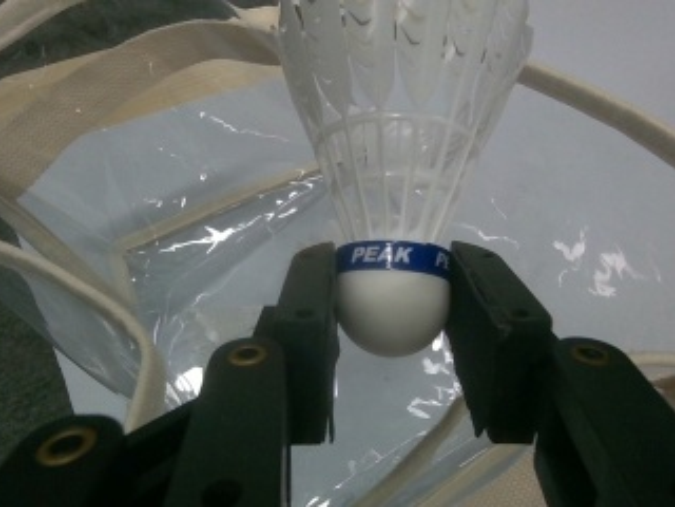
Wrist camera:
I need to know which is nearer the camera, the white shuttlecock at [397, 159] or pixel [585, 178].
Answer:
the white shuttlecock at [397, 159]
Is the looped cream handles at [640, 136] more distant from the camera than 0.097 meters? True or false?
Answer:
true
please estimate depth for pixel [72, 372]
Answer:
about 28.8 centimeters
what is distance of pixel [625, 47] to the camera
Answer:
about 45.8 centimeters
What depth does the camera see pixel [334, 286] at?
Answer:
about 9.2 centimeters
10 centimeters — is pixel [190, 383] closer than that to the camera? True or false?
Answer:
false
